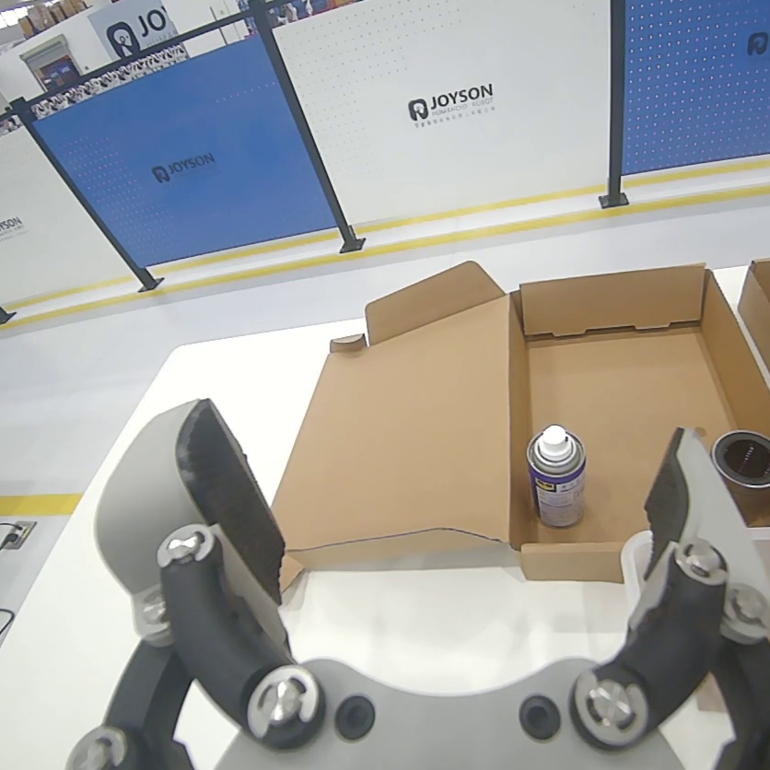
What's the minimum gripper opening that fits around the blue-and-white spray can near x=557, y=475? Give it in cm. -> 4.0 centimetres.
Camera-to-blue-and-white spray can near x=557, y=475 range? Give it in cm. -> 32.5 centimetres.
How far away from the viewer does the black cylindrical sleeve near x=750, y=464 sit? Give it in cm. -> 33.1 centimetres.
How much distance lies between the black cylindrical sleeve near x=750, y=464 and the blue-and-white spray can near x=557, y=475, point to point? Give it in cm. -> 15.1 centimetres.
